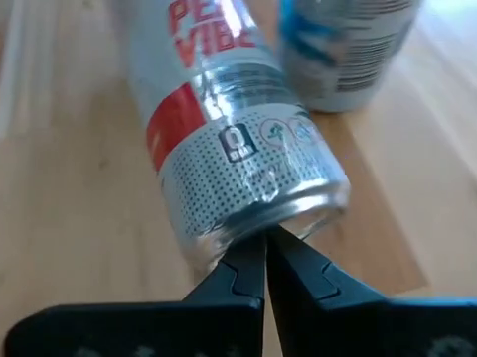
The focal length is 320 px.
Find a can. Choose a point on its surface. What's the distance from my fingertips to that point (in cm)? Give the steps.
Where the fingertips would meet: at (270, 234), depth ≈ 10.9 cm
Can: at (249, 172), depth ≈ 9.2 cm
Ahead = object depth − fingertip depth = 9.2 − 10.9 = -1.7 cm
Right of the fingertips ≈ -0.8 cm
Down from the fingertips ≈ -2.1 cm
Total distance = √(ahead² + right² + down²) = √((-1.7)² + (-0.8)² + (-2.1)²) = 2.8 cm
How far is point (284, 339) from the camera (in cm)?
7.9
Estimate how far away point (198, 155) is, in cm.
9.8
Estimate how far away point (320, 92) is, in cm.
14.9
